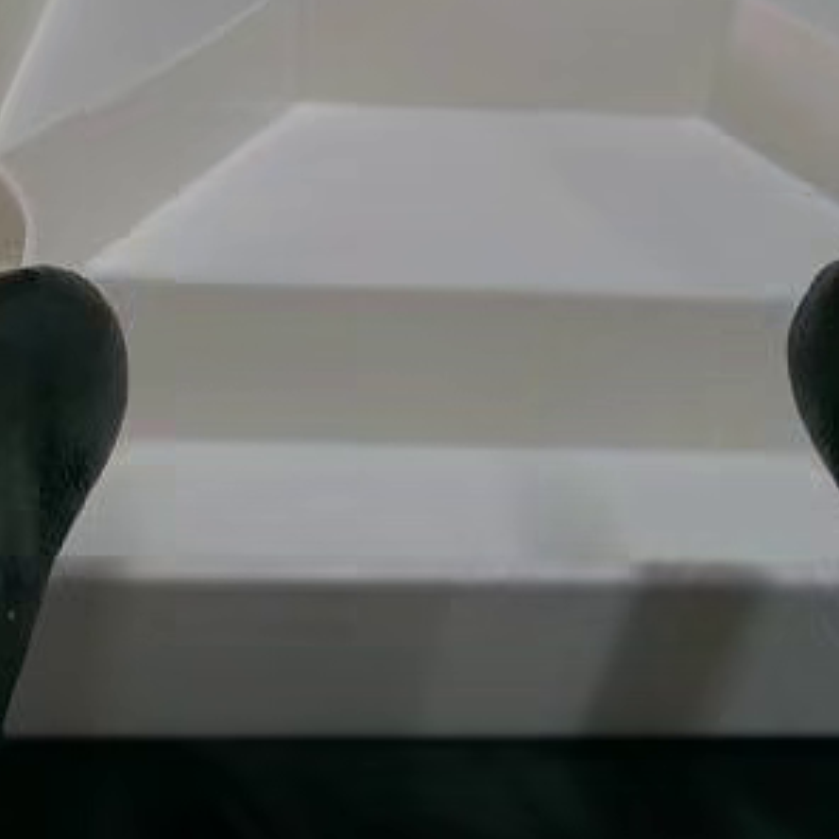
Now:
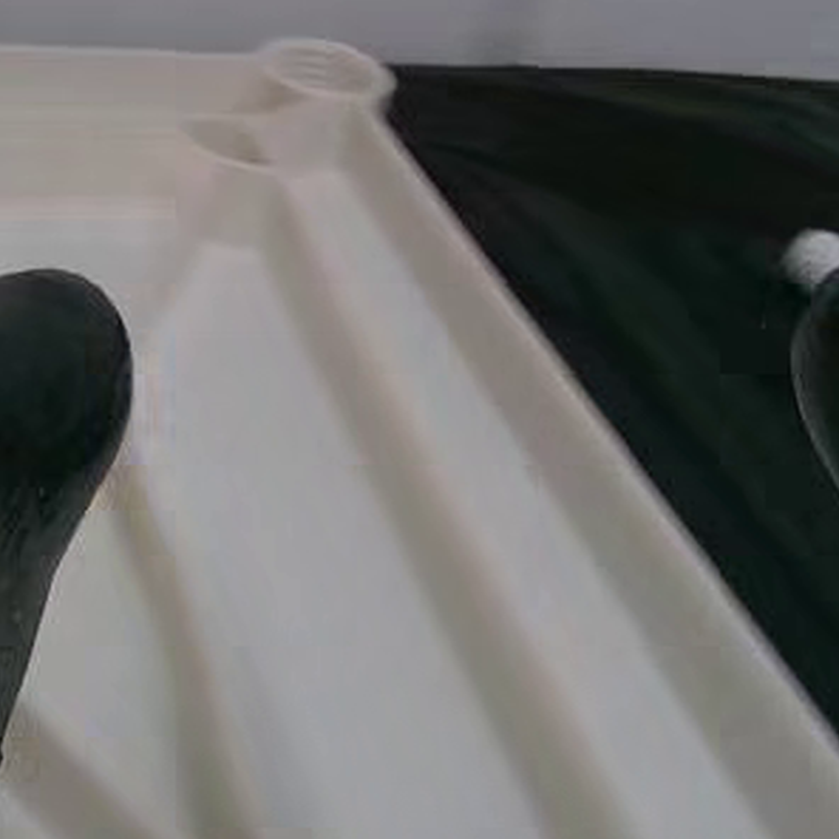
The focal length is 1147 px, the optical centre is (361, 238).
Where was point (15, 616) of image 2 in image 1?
on the gripper
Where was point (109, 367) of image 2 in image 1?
on the gripper
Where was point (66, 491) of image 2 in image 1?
on the gripper
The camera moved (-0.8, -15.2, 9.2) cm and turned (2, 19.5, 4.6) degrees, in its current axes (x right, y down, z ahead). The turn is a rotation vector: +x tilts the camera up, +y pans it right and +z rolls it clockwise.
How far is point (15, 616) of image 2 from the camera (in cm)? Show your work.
Same point in image 1: it moves with the camera, so can't triangulate
Estimated depth ≈ 8.0 cm
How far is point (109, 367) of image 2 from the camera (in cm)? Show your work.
Same point in image 1: it moves with the camera, so can't triangulate
Estimated depth ≈ 9.6 cm
